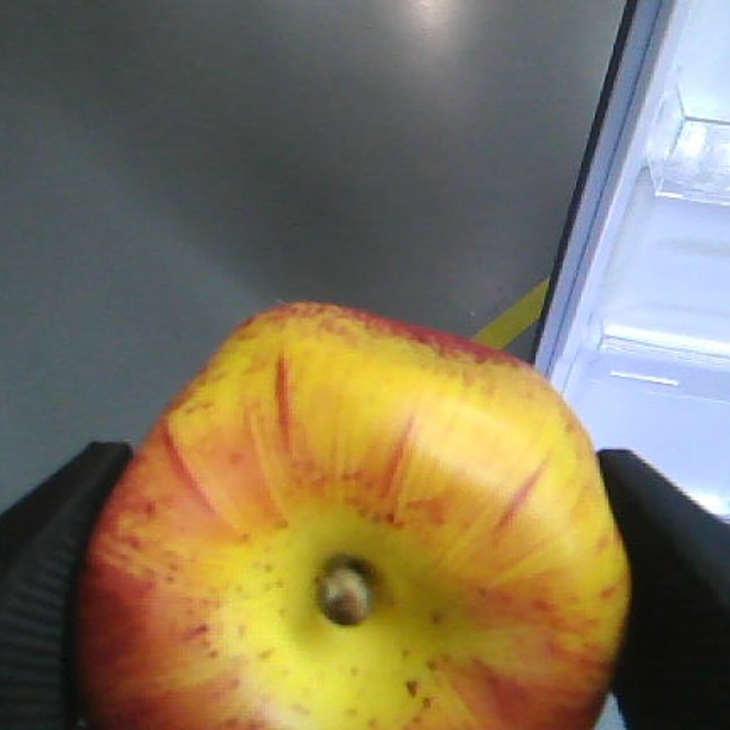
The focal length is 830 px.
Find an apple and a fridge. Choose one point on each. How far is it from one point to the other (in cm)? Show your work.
Apple: pixel (357, 534), depth ≈ 9.7 cm
Fridge: pixel (725, 333), depth ≈ 93.6 cm
Difference in the image plane ≈ 40.0 cm
Depth difference = 93.6 - 9.7 = 83.9 cm
Distance = √(difference in the image plane² + depth difference²) = √(40.0² + 83.9²) = 92.9 cm
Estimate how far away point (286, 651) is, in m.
0.095
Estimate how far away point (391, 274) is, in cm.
162.6
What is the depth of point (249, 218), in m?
1.728
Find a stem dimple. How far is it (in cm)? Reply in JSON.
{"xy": [345, 582], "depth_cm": 9.8}
